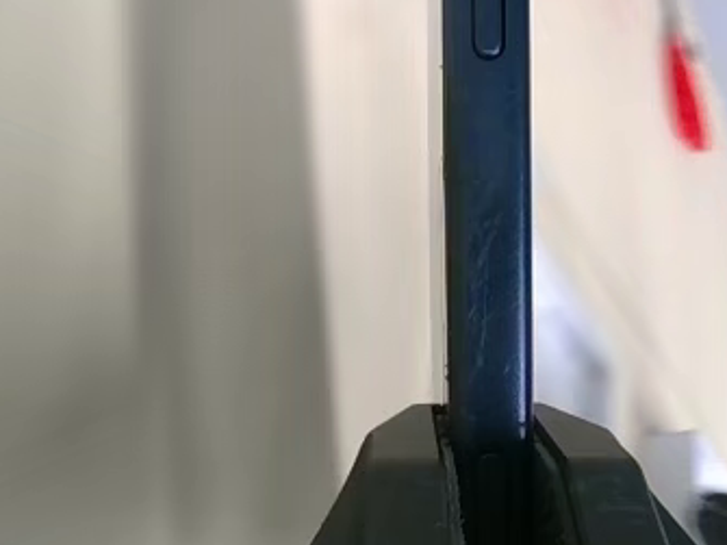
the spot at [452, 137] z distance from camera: 90 mm
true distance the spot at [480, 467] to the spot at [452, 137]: 34 mm
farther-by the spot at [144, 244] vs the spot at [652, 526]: 77 mm
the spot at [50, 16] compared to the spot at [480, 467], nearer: The spot at [480, 467]
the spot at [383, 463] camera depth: 78 mm
